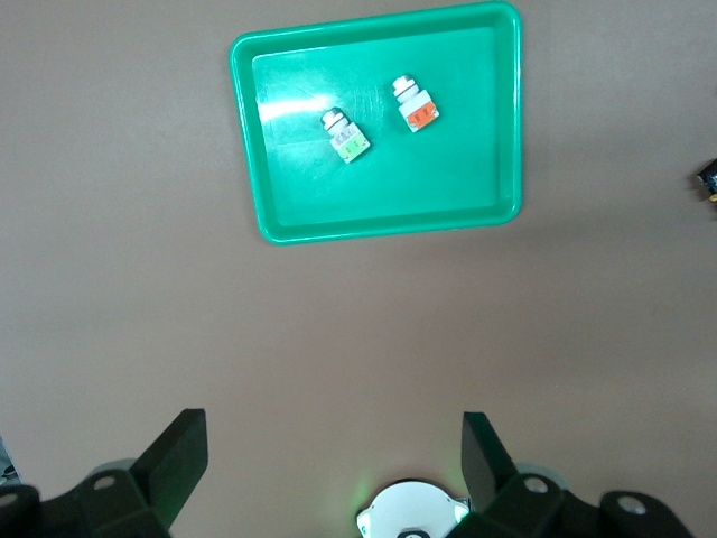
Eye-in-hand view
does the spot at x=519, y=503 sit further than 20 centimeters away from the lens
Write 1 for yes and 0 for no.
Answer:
0
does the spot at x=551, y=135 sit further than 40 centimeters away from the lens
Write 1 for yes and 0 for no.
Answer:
1
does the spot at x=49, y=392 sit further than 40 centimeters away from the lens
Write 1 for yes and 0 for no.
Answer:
1
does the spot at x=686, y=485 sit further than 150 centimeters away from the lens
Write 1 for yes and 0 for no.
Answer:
0
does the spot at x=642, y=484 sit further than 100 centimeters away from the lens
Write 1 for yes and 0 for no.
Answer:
0
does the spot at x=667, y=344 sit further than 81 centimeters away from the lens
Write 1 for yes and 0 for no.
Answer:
0
